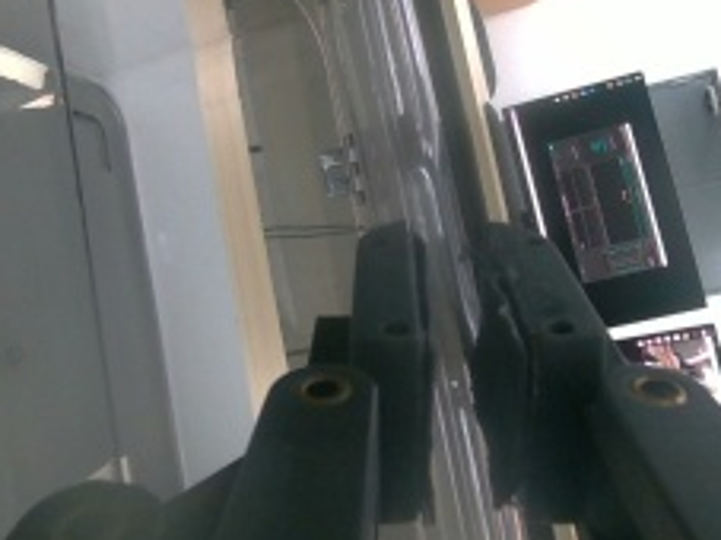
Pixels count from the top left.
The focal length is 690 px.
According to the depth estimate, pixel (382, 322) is 8.0 centimetres from the camera.
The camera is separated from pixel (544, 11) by 391.8 centimetres.
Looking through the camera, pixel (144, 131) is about 31.7 centimetres away.
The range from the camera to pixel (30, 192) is 24.8 centimetres.
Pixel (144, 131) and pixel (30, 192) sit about 7.9 centimetres from each other.
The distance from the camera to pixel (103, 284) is 27.6 centimetres.
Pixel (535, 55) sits 395.4 centimetres from the camera.
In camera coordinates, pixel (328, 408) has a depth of 6.8 centimetres.
